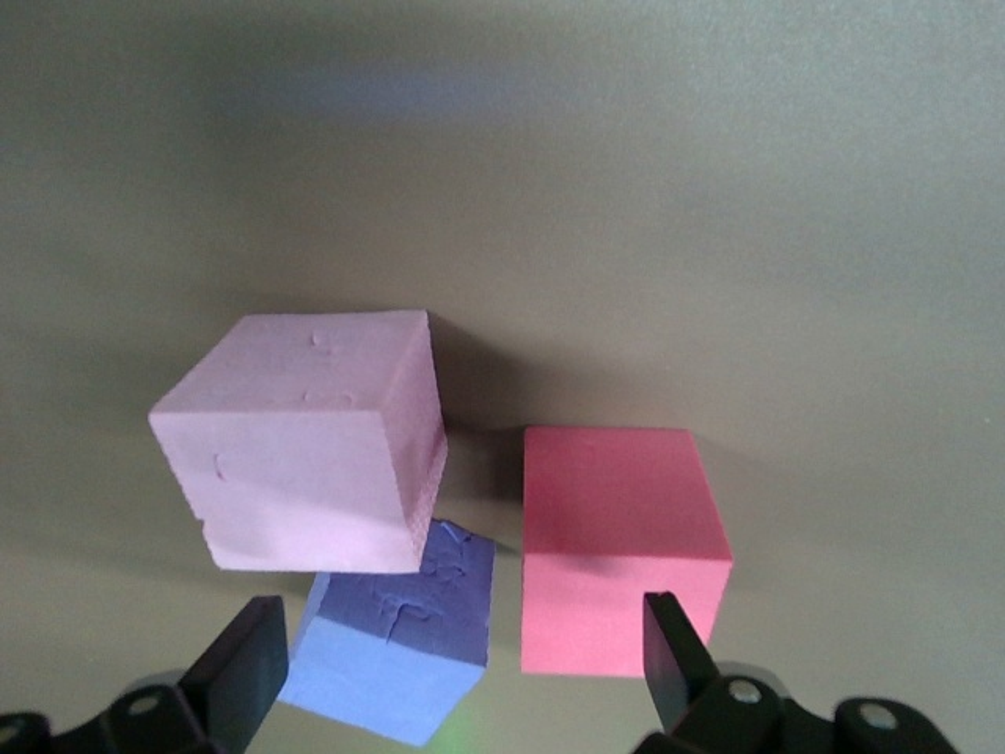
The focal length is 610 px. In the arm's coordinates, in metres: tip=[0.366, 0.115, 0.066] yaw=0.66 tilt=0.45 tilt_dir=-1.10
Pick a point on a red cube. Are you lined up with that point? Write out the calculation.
Red cube: at (617, 541)
Spot straight below the gripper: (491, 442)
Gap right in the picture ≈ 0.041 m
Gap up in the picture ≈ 0.007 m, after correcting for the viewing angle (in raw pixels, the point is below the landing spot)
Picture right, in the arm's axes = (cos(yaw), sin(yaw)) = (cos(0.66), sin(0.66)) = (0.790, 0.613)
Picture up, in the arm's axes = (-sin(yaw), cos(yaw)) = (-0.613, 0.790)
Move = gap right × picture right + gap up × picture up = 0.041 × (0.790, 0.613) + 0.007 × (-0.613, 0.790) = (0.028, 0.031) m
Goal = tip + move = (0.366, 0.115) + (0.028, 0.031) = (0.394, 0.146) m
Length of the move = √(0.028² + 0.031²) = 0.042 m
Lined up (within 0.02 m)? 0.042 ≥ 0.02, so no
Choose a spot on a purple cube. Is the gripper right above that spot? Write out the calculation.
Purple cube: at (399, 651)
Spot straight below the gripper: (491, 442)
Gap right in the picture ≈ -0.026 m
Gap up in the picture ≈ -0.045 m
Picture right, in the arm's axes = (cos(yaw), sin(yaw)) = (cos(0.66), sin(0.66)) = (0.790, 0.613)
Picture up, in the arm's axes = (-sin(yaw), cos(yaw)) = (-0.613, 0.790)
Move = gap right × picture right + gap up × picture up = -0.026 × (0.790, 0.613) + (-0.045) × (-0.613, 0.790) = (0.007, -0.051) m
Goal = tip + move = (0.366, 0.115) + (0.007, -0.051) = (0.373, 0.064) m
Length of the move = √(0.007² + (-0.051)²) = 0.051 m
Lined up (within 0.02 m)? 0.051 ≥ 0.02, so no
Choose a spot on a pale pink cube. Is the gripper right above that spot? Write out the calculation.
Pale pink cube: at (305, 446)
Spot straight below the gripper: (491, 442)
Gap right in the picture ≈ -0.041 m
Gap up in the picture ≈ 0.040 m
Picture right, in the arm's axes = (cos(yaw), sin(yaw)) = (cos(0.66), sin(0.66)) = (0.790, 0.613)
Picture up, in the arm's axes = (-sin(yaw), cos(yaw)) = (-0.613, 0.790)
Move = gap right × picture right + gap up × picture up = -0.041 × (0.790, 0.613) + 0.040 × (-0.613, 0.790) = (-0.057, 0.006) m
Goal = tip + move = (0.366, 0.115) + (-0.057, 0.006) = (0.309, 0.121) m
Length of the move = √((-0.057)² + 0.006²) = 0.057 m
Lined up (within 0.02 m)? 0.057 ≥ 0.02, so no
